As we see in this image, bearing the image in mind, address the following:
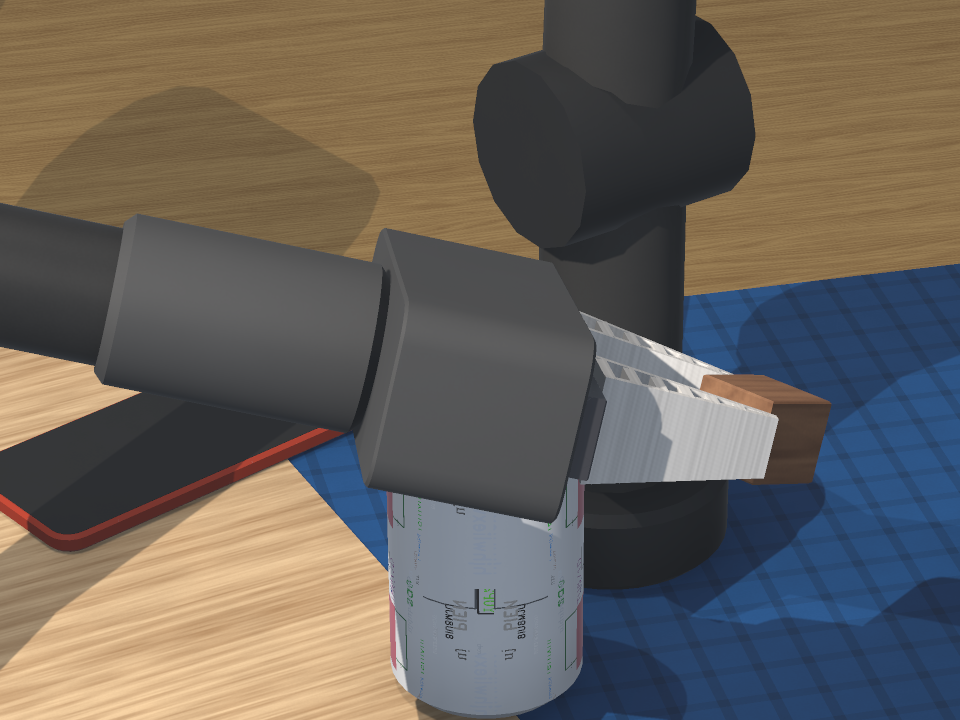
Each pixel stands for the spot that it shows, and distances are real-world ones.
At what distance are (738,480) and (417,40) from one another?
2.277 meters

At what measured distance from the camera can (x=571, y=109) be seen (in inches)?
50.39

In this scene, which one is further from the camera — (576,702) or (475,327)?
(576,702)

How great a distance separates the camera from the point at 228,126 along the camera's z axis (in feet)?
11.527

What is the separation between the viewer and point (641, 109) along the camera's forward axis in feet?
4.243

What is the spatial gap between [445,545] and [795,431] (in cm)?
28.6

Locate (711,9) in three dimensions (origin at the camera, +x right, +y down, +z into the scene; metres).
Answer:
(0.249, -0.377, 3.751)

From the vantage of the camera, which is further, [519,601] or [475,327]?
[519,601]

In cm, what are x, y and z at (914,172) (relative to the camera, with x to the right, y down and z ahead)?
(42.5, -18.3, 341.5)

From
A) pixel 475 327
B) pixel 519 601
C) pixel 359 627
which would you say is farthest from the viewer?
pixel 359 627

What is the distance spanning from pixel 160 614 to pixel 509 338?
463mm

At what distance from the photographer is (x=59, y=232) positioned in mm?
969

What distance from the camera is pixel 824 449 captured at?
1.472 m

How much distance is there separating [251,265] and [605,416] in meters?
0.108

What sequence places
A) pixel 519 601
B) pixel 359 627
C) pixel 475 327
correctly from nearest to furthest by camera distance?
pixel 475 327
pixel 519 601
pixel 359 627

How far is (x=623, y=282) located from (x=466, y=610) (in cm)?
14.6

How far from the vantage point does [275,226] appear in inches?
130.95

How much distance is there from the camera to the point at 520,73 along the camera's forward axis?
1.297m

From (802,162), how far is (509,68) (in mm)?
2156

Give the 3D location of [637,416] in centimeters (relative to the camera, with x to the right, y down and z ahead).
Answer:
(4.3, 1.6, 96.2)

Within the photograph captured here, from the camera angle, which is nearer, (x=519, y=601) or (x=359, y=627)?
(x=519, y=601)

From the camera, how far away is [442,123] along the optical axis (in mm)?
3516

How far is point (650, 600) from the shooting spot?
4.510ft
